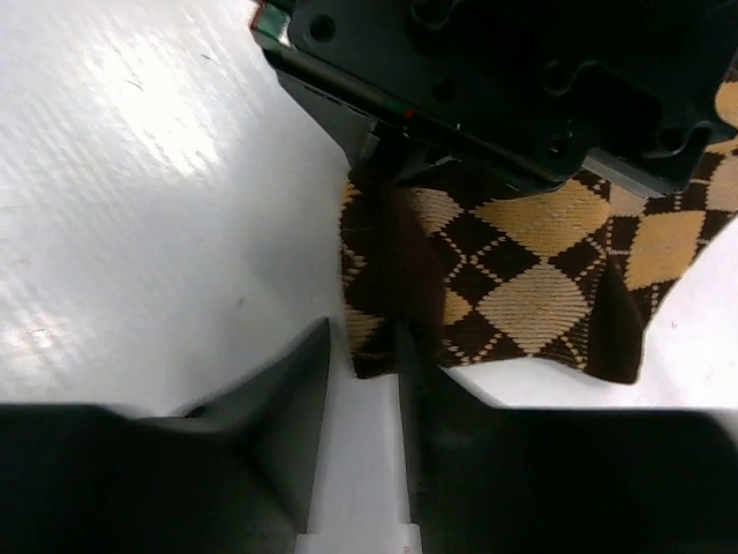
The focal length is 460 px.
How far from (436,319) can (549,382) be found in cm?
6.9

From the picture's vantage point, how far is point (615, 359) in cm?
19.0

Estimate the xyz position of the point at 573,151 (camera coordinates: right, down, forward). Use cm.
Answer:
(3.1, -2.0, 7.2)

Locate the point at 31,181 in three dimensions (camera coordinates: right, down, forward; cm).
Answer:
(-9.8, -2.6, 12.6)

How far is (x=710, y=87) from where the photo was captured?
0.220 ft

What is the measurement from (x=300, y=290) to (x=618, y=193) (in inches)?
5.74

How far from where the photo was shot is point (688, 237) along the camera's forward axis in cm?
20.8

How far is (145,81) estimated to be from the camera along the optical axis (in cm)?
13.8

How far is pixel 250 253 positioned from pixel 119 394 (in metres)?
0.056

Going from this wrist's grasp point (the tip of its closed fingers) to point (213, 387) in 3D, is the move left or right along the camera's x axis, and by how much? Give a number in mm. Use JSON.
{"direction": "left", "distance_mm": 46}

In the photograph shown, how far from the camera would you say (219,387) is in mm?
142

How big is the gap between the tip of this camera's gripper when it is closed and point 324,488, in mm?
55

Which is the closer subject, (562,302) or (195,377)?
(195,377)

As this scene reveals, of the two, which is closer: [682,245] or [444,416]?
[444,416]

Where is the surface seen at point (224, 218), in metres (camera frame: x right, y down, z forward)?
(-0.049, -0.018, 0.144)

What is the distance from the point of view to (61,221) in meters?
0.128

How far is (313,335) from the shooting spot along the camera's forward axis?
0.127 m

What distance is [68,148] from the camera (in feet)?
0.426

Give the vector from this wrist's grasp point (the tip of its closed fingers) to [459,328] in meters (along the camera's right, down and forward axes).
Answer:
(0.035, 0.001, 0.019)

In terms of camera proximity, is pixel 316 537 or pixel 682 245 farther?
pixel 682 245

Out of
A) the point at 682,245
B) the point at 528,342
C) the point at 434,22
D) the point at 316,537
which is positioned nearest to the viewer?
the point at 434,22

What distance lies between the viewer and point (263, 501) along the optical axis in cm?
6.3

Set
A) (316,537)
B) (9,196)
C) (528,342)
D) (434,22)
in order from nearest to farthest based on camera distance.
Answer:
(434,22)
(9,196)
(316,537)
(528,342)

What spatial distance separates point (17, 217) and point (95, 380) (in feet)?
0.165

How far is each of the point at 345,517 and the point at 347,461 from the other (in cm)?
1.9

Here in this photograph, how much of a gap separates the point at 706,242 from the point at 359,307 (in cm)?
17.7

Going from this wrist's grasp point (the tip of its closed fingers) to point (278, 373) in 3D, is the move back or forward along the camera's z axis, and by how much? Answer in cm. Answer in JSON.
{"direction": "back", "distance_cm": 5.2}
